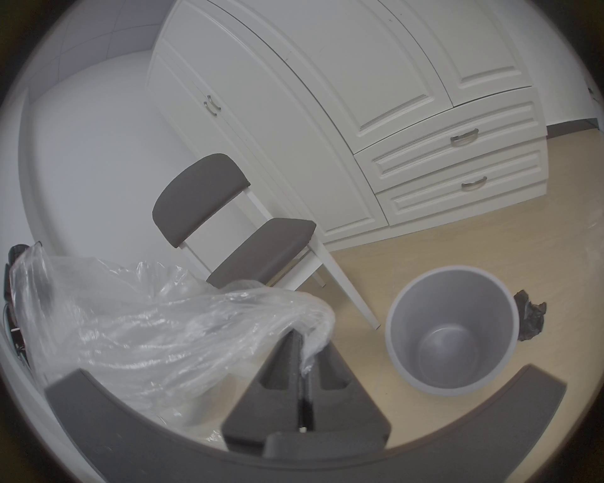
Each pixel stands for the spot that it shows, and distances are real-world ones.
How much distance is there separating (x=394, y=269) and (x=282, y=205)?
0.647 meters

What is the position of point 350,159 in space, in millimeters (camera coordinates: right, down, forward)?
(189, -322, 584)

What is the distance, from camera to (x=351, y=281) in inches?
28.60

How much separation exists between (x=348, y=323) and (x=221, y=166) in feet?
2.500

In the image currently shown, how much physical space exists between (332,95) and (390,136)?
0.247m

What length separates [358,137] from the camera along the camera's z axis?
20.15 inches

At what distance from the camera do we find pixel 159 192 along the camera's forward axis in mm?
822

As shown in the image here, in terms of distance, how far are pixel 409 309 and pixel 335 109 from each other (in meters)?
0.645

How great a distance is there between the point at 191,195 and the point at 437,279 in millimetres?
765

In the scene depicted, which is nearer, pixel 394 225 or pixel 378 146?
pixel 378 146

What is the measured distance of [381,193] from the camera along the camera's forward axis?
0.625m

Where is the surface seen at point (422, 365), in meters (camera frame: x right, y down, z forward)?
(0.315, 0.322, 0.300)

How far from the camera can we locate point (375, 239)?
809mm

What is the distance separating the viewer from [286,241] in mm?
318

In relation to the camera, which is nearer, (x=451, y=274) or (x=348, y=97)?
(x=451, y=274)

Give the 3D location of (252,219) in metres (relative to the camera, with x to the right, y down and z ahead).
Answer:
(-0.340, -0.153, 1.082)

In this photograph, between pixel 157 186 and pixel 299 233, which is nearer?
pixel 299 233

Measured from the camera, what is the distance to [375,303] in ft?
1.846

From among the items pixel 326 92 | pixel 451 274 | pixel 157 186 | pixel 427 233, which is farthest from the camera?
pixel 157 186

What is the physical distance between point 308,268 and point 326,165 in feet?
1.602

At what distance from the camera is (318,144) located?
0.591 metres

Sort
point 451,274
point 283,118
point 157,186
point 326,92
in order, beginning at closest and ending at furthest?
point 451,274, point 326,92, point 283,118, point 157,186

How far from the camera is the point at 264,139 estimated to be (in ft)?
2.155
